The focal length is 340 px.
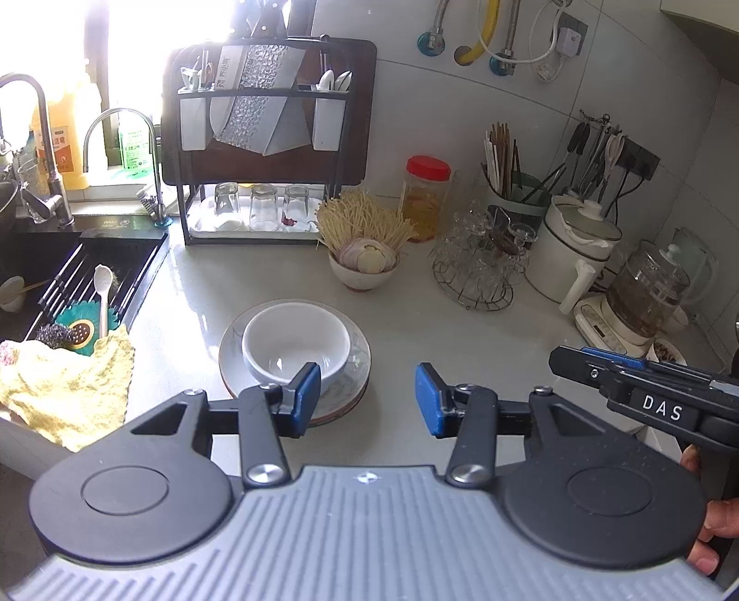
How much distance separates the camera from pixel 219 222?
637 millimetres

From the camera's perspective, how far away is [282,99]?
1.526 feet

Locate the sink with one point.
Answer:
(69, 277)

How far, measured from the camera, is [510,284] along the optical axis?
68.4cm

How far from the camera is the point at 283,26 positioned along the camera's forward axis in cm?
39.0

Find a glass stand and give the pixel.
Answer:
[475,268]

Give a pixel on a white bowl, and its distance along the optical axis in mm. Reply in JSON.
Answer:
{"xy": [295, 344], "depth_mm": 423}

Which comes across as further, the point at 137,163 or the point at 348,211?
the point at 137,163

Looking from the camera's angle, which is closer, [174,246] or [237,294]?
[237,294]

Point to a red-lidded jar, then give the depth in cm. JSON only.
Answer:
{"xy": [425, 199], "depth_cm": 68.4}

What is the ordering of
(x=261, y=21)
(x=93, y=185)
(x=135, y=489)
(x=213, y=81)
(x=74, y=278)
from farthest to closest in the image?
(x=93, y=185) > (x=74, y=278) > (x=213, y=81) > (x=261, y=21) > (x=135, y=489)

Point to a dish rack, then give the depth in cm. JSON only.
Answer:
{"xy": [263, 92], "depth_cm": 44.7}

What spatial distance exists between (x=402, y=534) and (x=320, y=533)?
1.3 cm

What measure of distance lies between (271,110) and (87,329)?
511 mm

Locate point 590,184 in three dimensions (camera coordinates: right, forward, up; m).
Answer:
(0.523, 0.670, 0.253)

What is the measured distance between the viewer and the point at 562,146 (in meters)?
0.709

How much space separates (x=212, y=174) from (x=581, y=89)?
84.3 centimetres

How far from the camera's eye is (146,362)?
0.396 meters

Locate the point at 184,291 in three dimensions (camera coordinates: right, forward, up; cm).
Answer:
(-30.0, 50.7, -0.1)

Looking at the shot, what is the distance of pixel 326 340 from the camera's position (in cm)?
41.5

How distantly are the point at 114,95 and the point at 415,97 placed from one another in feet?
2.453

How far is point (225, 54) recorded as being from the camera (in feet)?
1.294

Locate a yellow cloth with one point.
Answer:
[64, 393]
